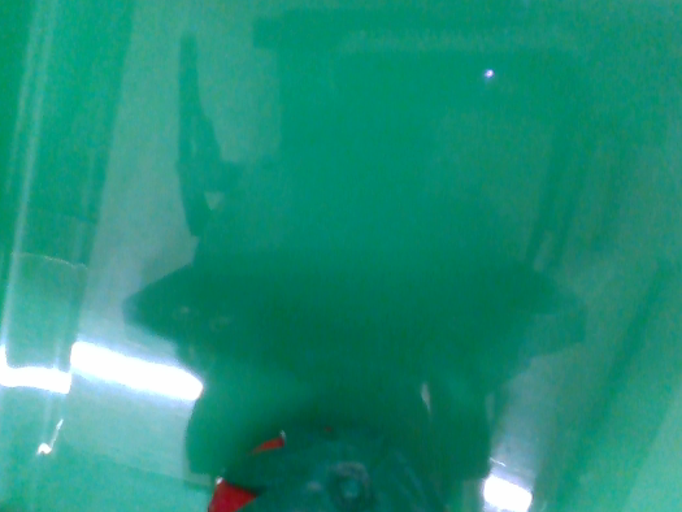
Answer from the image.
Please report the distance between the lens and point column 181, row 363.
a) 16 centimeters b) 9 centimeters
a

Please report the distance between the lens and point column 559, row 170.
a) 15 centimeters b) 8 centimeters c) 4 centimeters d) 28 centimeters
a

Please report the distance between the lens and point column 95, row 493.
a) 9 centimeters b) 17 centimeters c) 5 centimeters
b

Please report the distance between the lens and point column 182, row 55.
a) 15 centimeters b) 28 centimeters
a

